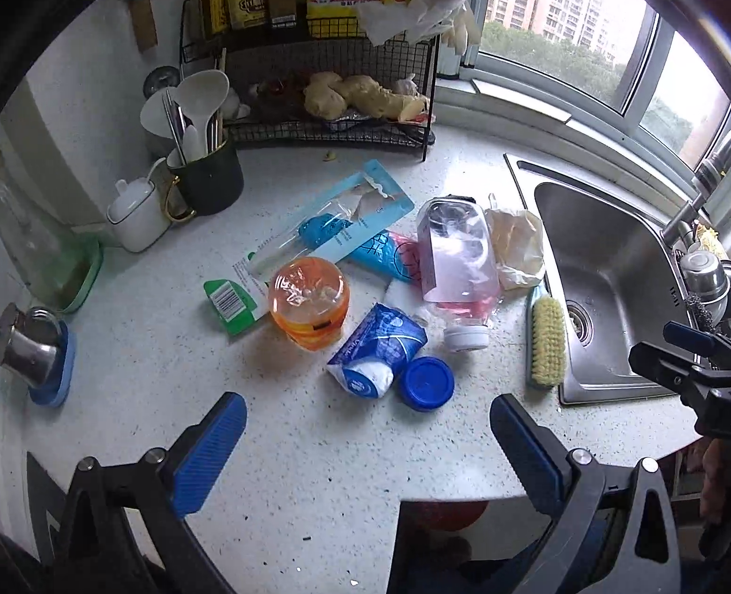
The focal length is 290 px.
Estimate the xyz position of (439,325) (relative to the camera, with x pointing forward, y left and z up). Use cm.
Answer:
(25.3, -6.6, -2.6)

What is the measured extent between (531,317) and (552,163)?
0.373 m

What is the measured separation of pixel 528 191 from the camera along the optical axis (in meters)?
0.371

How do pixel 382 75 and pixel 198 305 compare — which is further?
pixel 382 75

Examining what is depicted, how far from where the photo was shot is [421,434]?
8.13 inches

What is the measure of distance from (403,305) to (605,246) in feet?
1.849

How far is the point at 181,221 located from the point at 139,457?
0.271 m

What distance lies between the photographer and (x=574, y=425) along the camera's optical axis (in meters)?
0.203

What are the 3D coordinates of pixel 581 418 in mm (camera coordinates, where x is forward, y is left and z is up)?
(206, -215, -117)

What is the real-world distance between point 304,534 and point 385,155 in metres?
0.450

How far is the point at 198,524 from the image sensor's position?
0.512ft

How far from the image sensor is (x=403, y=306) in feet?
0.809

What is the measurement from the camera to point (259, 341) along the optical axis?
0.242 m

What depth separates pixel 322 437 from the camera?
0.671 feet

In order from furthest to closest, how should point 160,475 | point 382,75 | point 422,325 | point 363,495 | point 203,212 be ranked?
point 382,75, point 203,212, point 422,325, point 363,495, point 160,475

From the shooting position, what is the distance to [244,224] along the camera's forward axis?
31.0cm

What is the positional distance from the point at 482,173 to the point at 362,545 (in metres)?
0.463

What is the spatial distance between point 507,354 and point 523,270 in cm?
8.7

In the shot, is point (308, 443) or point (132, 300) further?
point (132, 300)

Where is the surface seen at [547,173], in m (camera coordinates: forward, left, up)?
(0.399, -0.317, 0.222)

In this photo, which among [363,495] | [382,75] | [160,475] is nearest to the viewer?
[160,475]

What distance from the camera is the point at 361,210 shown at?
26.9 centimetres
